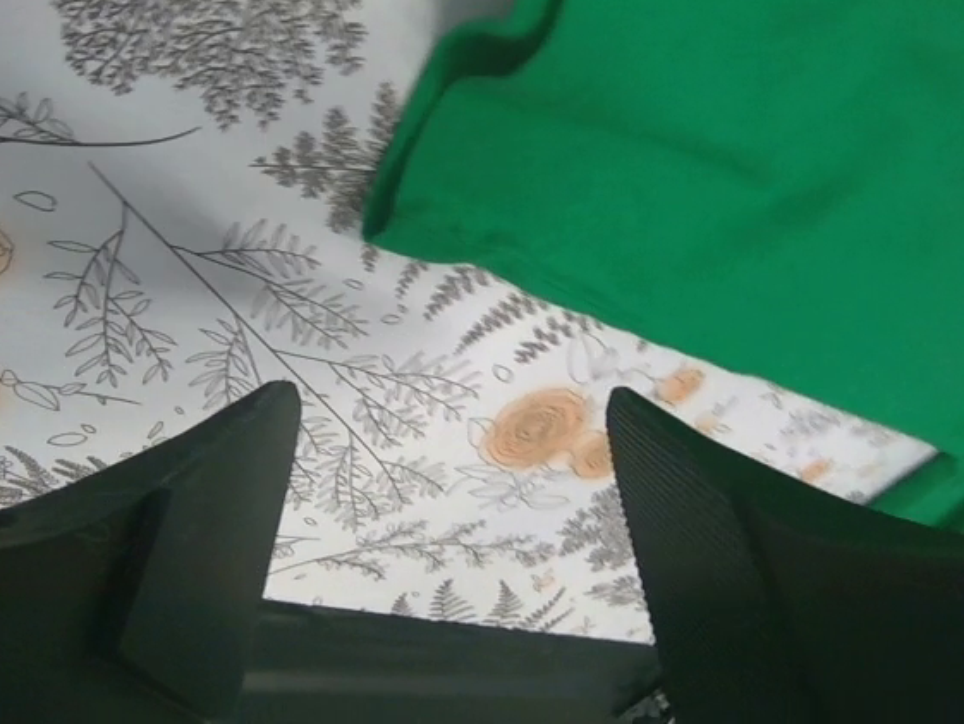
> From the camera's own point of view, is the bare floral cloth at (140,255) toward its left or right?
left
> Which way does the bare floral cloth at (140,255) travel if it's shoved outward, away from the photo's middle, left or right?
left
